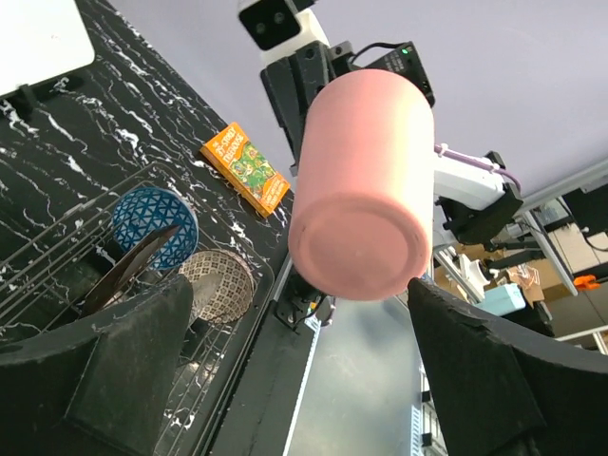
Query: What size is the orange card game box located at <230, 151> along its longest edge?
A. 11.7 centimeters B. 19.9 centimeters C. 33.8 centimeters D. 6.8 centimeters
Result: B
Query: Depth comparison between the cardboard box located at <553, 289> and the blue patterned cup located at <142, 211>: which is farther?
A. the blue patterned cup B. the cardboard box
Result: B
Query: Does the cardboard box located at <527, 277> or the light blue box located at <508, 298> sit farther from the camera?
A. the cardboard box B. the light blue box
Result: A
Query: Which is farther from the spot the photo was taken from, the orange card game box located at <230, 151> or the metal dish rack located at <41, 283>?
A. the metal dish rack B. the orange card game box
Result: B
